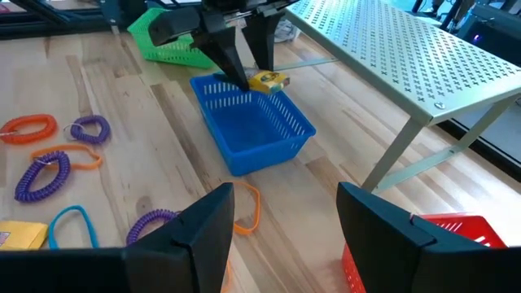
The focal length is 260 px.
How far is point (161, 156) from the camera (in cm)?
33.1
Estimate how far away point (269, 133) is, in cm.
38.3
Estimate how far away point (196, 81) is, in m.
0.360
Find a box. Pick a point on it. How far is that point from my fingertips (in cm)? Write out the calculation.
Where the fingertips would meet: at (291, 191), depth: about 10.9 cm
Box: at (269, 80), depth: about 29.6 cm
Ahead = object depth - fingertip depth = 29.6 - 10.9 = 18.7 cm
Right of the fingertips: about -0.7 cm
Down from the fingertips: about -9.2 cm
Distance = sqrt(ahead^2 + right^2 + down^2) = sqrt(18.7^2 + (-0.7)^2 + (-9.2)^2) = 20.9 cm
